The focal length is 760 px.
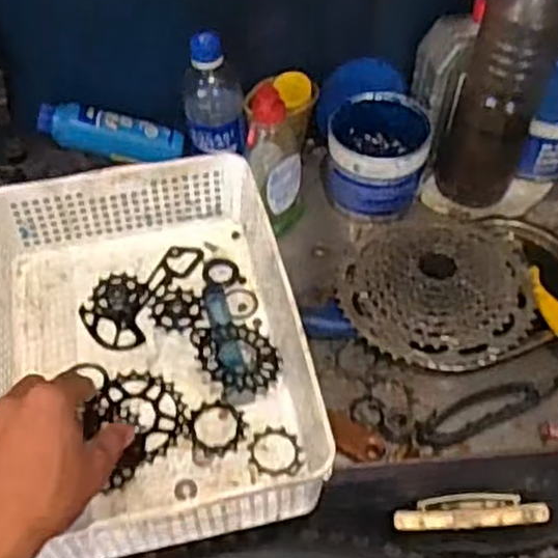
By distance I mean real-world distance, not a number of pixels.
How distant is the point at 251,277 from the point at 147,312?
10.1 cm

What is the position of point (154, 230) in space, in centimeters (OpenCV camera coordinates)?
(-12.3, -4.7, 74.0)

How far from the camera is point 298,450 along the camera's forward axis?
1.964 feet

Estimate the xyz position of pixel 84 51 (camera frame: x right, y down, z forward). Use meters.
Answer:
(-0.193, -0.226, 0.751)

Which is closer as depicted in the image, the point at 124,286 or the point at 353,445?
the point at 353,445

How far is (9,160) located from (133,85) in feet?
0.565

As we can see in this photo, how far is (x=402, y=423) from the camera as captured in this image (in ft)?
2.047

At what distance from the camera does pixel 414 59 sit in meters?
0.794

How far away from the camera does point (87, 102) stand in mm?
785

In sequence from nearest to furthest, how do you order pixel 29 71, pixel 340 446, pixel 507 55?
pixel 340 446 < pixel 507 55 < pixel 29 71

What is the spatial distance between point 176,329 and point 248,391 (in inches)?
3.77

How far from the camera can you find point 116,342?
66.1 cm

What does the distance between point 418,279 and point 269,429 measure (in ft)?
0.624

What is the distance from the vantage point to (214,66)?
0.725 m

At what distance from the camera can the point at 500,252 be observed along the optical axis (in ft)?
2.335

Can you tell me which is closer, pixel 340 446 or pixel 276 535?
pixel 340 446

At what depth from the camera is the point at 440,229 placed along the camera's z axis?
735 mm

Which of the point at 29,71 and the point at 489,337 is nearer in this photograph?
the point at 489,337

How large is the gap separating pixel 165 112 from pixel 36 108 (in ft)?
0.443

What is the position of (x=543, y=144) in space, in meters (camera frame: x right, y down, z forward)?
(0.274, -0.139, 0.795)

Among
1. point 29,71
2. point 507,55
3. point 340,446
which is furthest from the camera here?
point 29,71

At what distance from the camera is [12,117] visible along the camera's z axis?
2.635 feet

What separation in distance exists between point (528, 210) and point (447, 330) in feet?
0.709
